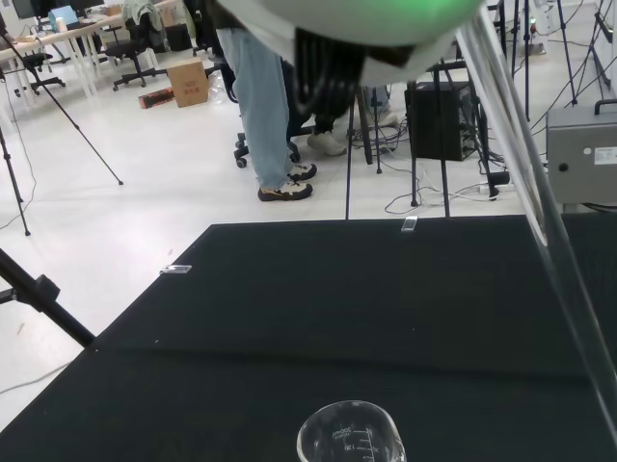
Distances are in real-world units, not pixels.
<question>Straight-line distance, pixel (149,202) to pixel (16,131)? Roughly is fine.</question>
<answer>9 feet.</answer>
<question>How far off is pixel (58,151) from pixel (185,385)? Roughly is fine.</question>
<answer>15 feet.</answer>
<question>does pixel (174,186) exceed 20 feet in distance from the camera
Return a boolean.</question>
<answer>False</answer>
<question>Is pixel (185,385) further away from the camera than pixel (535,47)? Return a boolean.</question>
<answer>False</answer>
